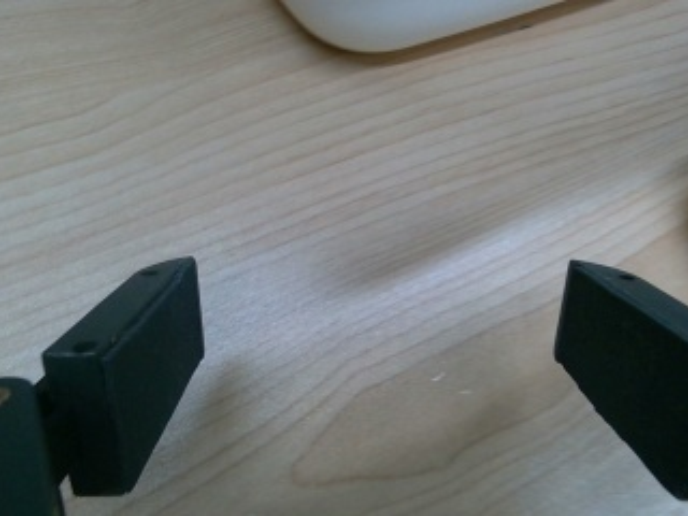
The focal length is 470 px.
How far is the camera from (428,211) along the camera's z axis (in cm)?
13.6

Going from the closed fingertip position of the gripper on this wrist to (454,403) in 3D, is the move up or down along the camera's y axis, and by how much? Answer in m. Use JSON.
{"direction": "down", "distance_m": 0.026}

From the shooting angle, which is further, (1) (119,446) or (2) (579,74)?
(2) (579,74)

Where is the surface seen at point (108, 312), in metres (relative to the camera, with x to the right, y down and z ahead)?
(-0.036, 0.008, 0.071)

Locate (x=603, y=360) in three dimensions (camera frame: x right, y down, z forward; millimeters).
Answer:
(45, 18, 82)

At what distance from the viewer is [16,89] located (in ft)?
0.493

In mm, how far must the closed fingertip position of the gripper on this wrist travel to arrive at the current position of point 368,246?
19

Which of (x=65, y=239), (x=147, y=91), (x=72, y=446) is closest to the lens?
(x=72, y=446)

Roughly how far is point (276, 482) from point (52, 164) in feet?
0.363

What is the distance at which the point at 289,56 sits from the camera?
0.166m

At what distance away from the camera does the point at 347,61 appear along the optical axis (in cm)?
16.6

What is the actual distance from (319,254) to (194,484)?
0.062 meters

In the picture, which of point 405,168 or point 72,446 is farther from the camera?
point 405,168

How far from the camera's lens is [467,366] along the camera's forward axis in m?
0.114

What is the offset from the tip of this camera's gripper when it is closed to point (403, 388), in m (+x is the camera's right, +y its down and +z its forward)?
(0.006, 0.023, -0.003)

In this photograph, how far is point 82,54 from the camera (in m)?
0.160

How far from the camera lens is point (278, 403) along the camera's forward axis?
107 millimetres

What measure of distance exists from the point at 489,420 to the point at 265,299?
0.061m

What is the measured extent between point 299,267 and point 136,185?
2.16 inches

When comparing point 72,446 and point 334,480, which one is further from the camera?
point 334,480

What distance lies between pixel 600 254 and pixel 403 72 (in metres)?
0.089

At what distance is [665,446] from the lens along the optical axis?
0.228 feet

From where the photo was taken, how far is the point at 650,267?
13.2cm

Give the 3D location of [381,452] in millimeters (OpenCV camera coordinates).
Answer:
(8, 43, 103)

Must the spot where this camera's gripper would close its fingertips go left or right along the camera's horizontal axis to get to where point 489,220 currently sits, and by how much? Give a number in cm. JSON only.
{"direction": "right", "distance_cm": 3.5}

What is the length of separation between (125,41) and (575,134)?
15.9cm

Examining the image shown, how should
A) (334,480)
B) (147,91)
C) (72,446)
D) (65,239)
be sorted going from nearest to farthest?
(72,446) → (334,480) → (65,239) → (147,91)
